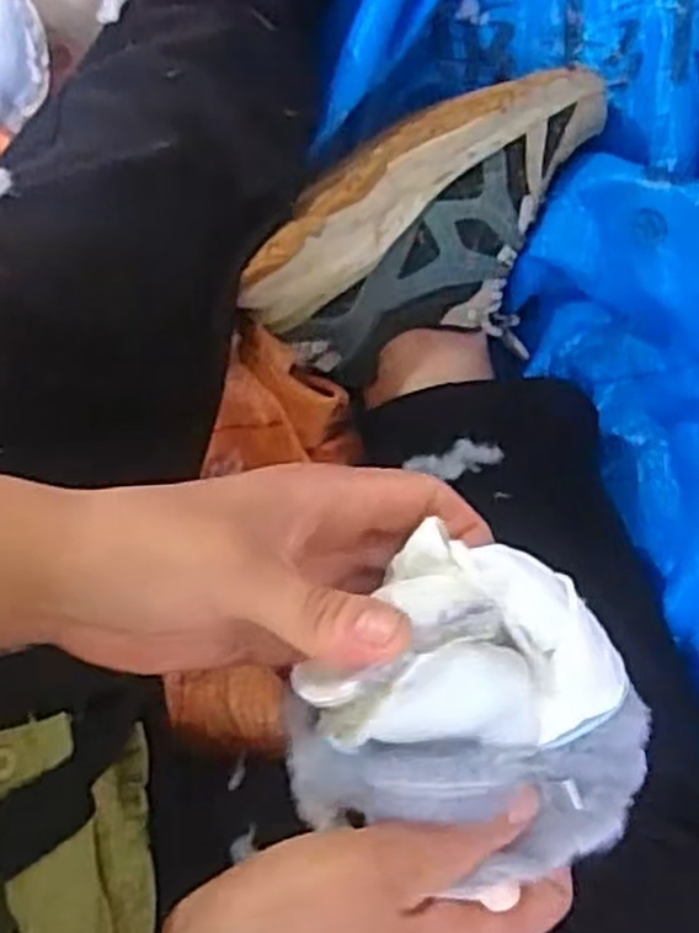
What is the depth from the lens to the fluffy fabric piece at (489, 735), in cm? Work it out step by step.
Opposite edges: (299, 667), (616, 841)
Real span parallel to the image plane ≈ 11.2 cm
Span in pixels = √((616 - 299)² + (841 - 667)²) = 362 px
Focal length ≈ 950 px
Distance from the camera = focal length · real span / span in pixels = 950 · 11.2 / 362 = 29.4 cm
